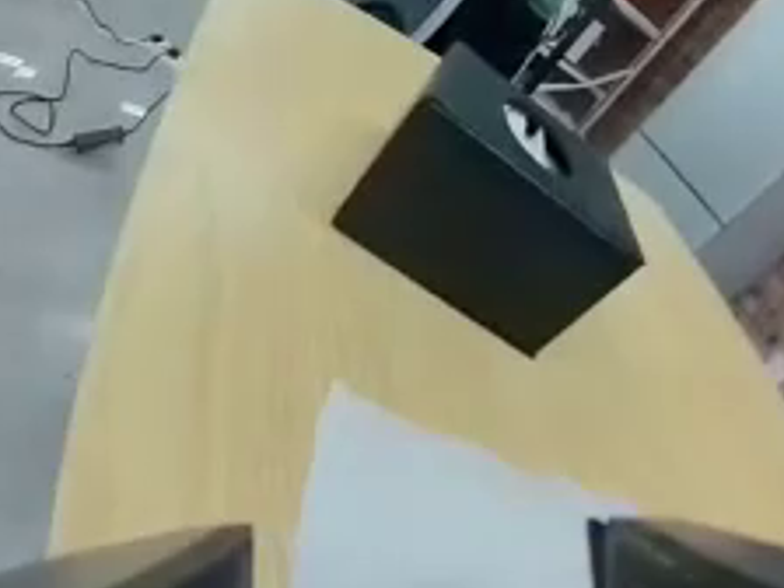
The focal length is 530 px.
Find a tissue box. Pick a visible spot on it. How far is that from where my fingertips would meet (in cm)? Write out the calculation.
Where the fingertips would meet: at (461, 505), depth ≈ 11.0 cm
Tissue box: at (498, 211), depth ≈ 21.1 cm
Ahead = object depth − fingertip depth = 21.1 − 11.0 = 10.1 cm
Right of the fingertips ≈ 2.2 cm
Down from the fingertips ≈ -7.4 cm
Straight-line distance = √(ahead² + right² + down²) = √(10.1² + 2.2² + (-7.4)²) = 12.7 cm
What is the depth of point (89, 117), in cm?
119.3
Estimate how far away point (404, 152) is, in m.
0.204
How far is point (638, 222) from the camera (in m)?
0.572
